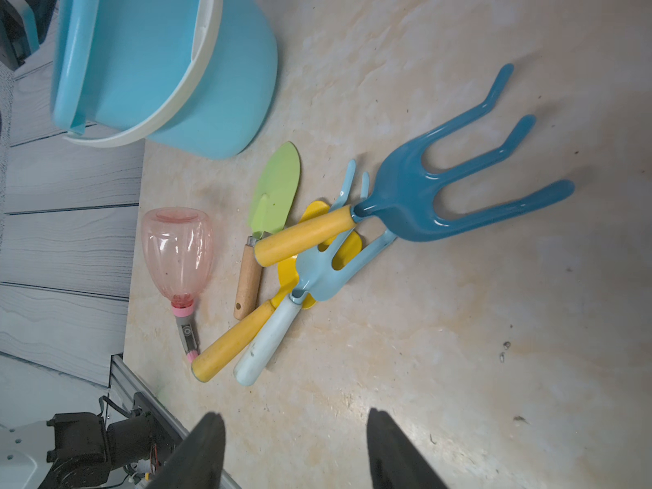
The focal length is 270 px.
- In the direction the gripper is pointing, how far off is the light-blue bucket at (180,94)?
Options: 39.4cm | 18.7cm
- 18.7cm
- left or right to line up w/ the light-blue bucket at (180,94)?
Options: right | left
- left
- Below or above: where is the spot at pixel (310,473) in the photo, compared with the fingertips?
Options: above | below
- below
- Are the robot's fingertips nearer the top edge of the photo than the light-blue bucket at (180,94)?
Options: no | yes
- no
